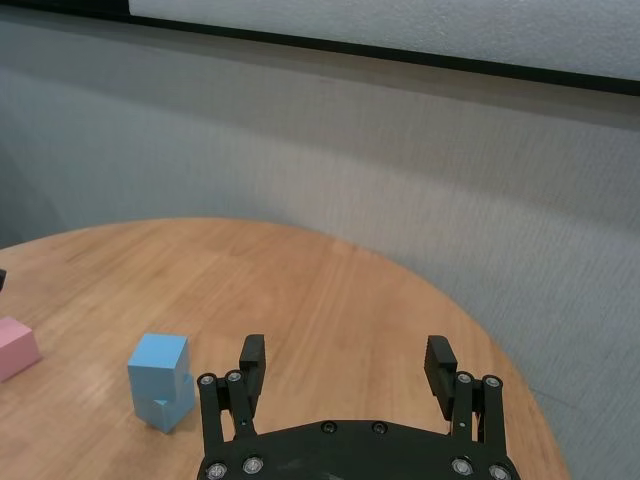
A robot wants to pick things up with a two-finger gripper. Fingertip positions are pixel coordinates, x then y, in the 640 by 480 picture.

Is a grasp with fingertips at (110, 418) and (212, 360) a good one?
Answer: Yes

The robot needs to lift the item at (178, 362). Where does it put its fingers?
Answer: [[126, 375], [200, 391]]

